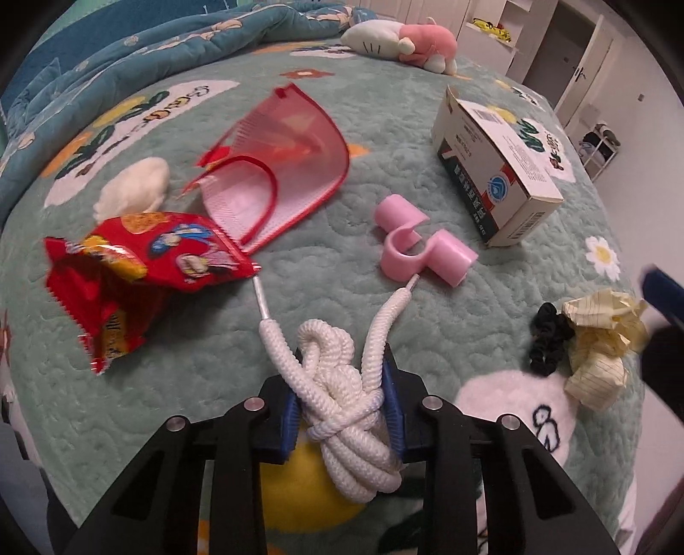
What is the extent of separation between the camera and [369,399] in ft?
0.29

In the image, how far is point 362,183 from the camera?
0.18 m

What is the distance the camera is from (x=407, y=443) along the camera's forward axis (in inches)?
2.55

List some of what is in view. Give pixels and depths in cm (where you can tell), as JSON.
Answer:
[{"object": "pink plastic clip", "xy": [419, 252]}, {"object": "knotted white rope", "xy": [342, 392]}, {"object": "bed", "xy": [427, 141], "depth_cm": 22.3}, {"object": "bunched blue quilt", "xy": [149, 46]}, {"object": "red snack wrapper", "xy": [137, 273], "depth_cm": 8.1}]

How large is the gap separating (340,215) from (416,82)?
1.252 ft

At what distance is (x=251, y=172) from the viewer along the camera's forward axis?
0.16 meters

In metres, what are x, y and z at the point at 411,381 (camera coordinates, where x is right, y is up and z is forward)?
(0.026, -0.032, 0.091)

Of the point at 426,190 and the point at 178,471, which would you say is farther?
the point at 426,190

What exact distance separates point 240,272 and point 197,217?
4.7 cm

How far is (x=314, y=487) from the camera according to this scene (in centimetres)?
8.0

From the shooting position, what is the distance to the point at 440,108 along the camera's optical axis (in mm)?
184

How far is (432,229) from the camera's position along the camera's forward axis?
173 mm

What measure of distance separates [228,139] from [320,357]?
14.0 cm

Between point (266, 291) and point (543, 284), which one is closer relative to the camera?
point (266, 291)

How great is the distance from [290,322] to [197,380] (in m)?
0.06

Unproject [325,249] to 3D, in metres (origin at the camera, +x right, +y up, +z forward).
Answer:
(-0.009, 0.027, 0.157)

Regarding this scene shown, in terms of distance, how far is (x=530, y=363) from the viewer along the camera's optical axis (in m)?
0.13

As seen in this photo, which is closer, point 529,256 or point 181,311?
point 181,311
